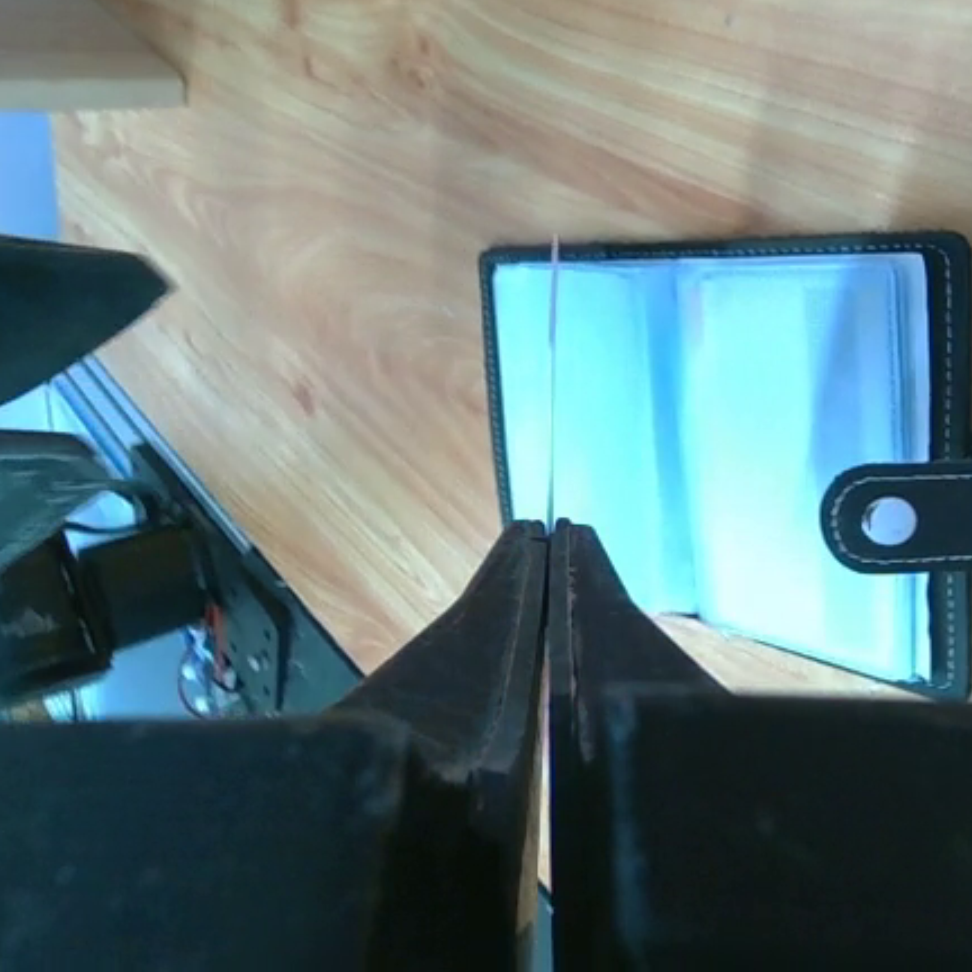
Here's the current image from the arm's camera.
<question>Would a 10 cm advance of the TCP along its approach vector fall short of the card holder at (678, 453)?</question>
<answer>No.</answer>
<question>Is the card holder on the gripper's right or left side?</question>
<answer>right</answer>
